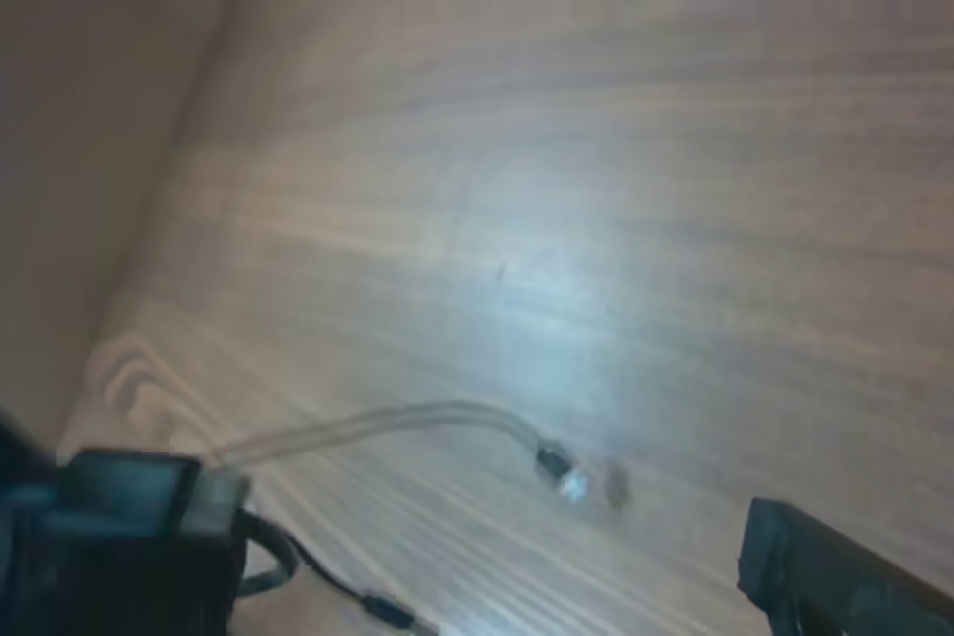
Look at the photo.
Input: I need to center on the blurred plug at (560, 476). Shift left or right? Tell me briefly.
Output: I'd say right.
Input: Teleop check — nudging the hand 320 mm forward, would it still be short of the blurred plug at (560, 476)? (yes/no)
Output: No.
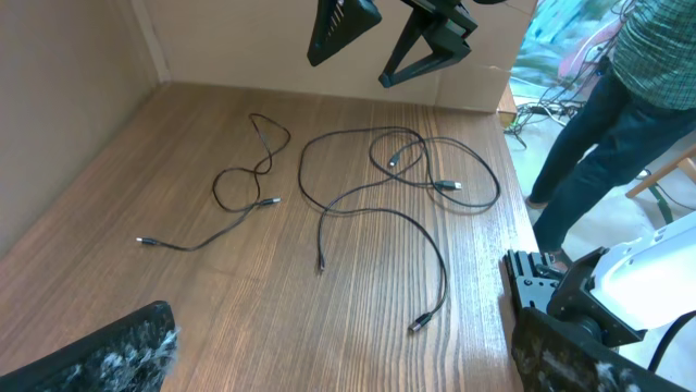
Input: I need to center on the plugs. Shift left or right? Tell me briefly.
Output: I'd say right.
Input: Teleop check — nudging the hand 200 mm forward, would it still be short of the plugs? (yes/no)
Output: Yes.
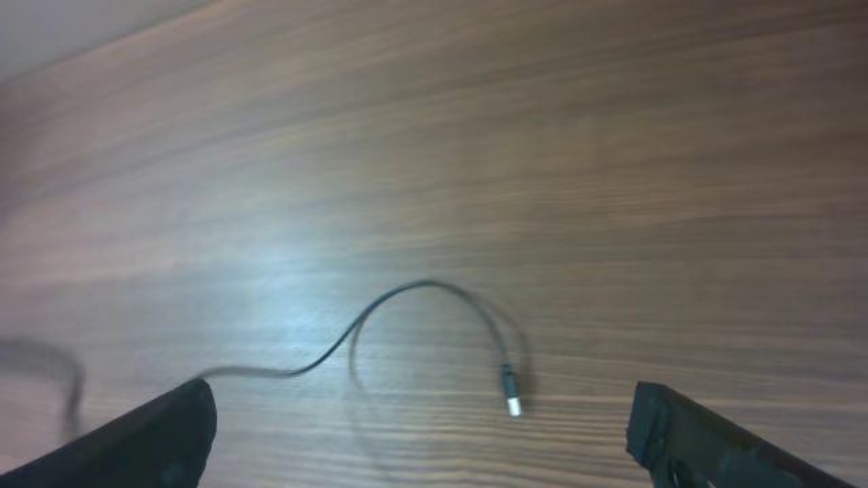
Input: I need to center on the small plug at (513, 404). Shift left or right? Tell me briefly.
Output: I'd say right.
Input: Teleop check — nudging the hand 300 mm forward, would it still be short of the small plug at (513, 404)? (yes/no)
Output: No.
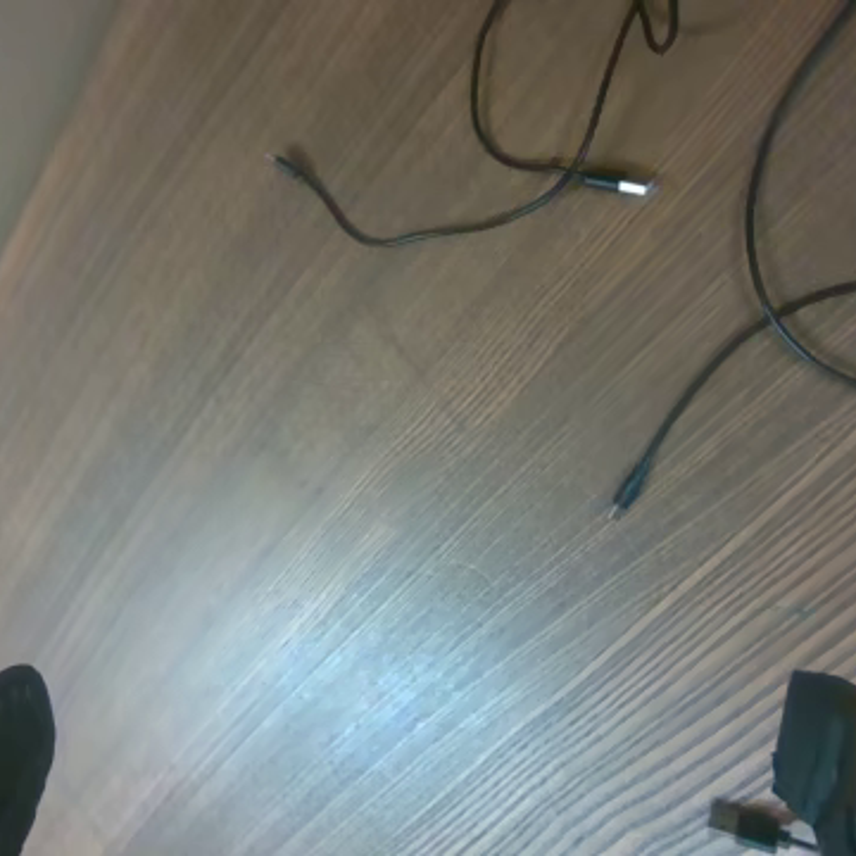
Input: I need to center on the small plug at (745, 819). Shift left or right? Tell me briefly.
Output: I'd say right.
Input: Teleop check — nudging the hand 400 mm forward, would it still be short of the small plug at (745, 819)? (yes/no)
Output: No.
